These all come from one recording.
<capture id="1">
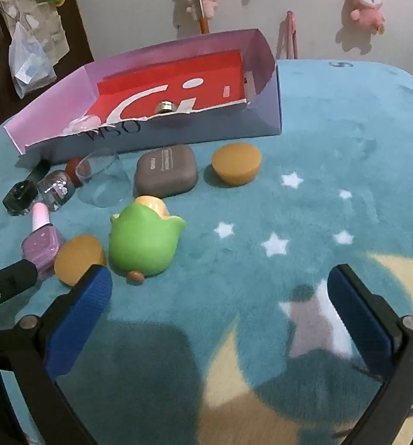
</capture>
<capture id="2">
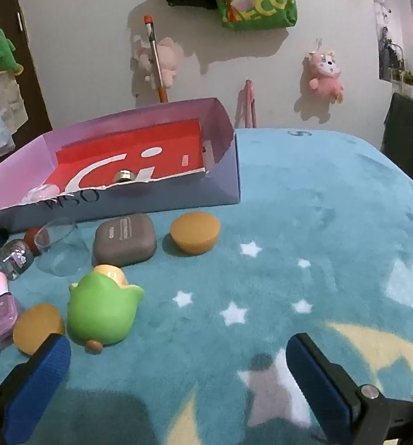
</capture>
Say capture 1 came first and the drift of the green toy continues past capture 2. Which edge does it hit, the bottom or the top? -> the bottom
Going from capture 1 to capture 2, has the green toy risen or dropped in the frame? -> dropped
